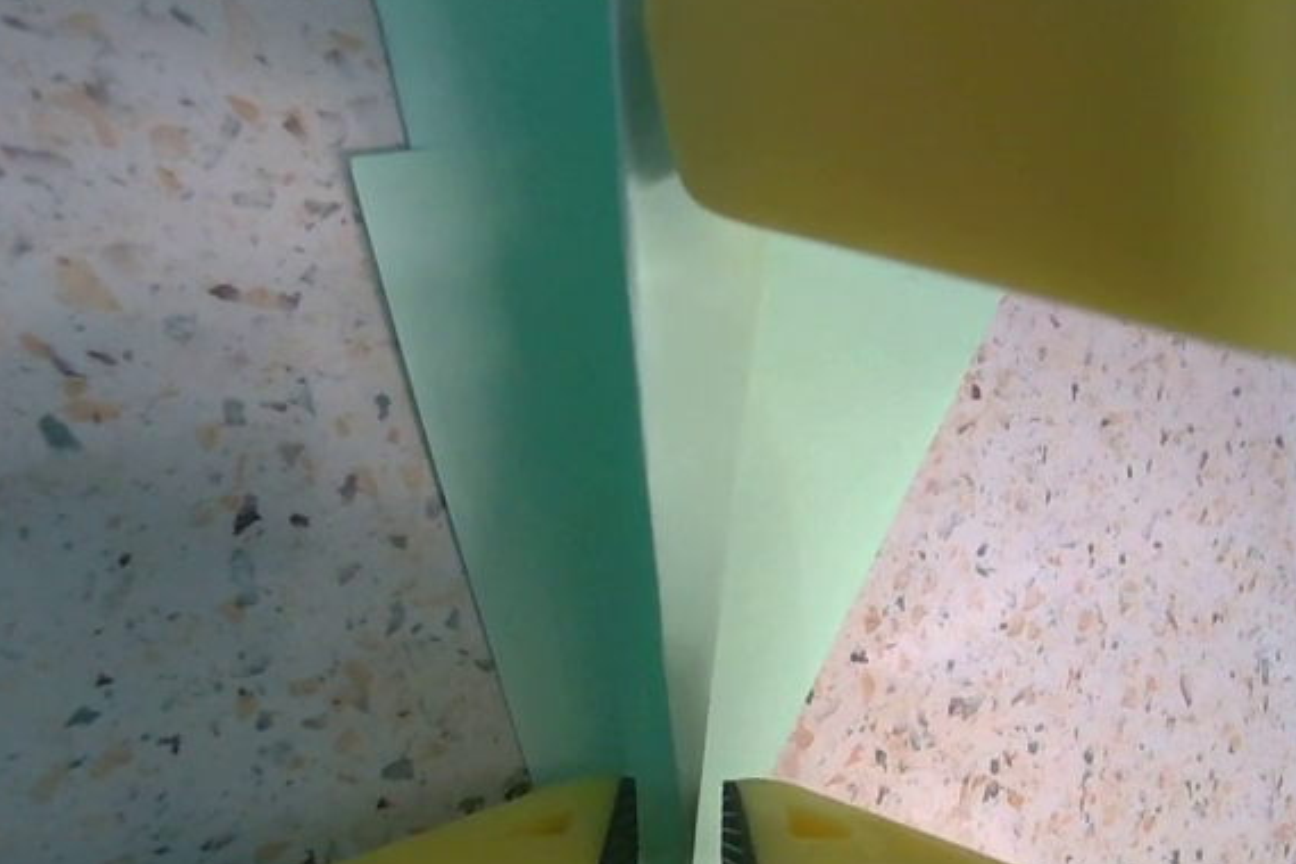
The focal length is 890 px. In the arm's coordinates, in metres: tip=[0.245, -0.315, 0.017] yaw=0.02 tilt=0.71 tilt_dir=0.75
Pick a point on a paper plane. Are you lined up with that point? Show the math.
Paper plane: pixel (783, 449)
Going straight down, the gripper lands at: (646, 798)
Offset right in the image ≈ 0.019 m
Offset up in the image ≈ 0.040 m
Image right, in the arm's axes = (cos(yaw), sin(yaw)) = (cos(0.02), sin(0.02)) = (1.000, 0.020)
Image up, in the arm's axes = (-sin(yaw), cos(yaw)) = (-0.020, 1.000)
Move = offset right × image right + offset up × image up = 0.019 × (1.000, 0.020) + 0.040 × (-0.020, 1.000) = (0.018, 0.040) m
Goal = tip + move = (0.245, -0.315) + (0.018, 0.040) = (0.263, -0.275) m
Distance to move = √(0.018² + 0.040²) = 0.044 m
Lined up (within 0.02 m)? 0.044 ≥ 0.02, so no
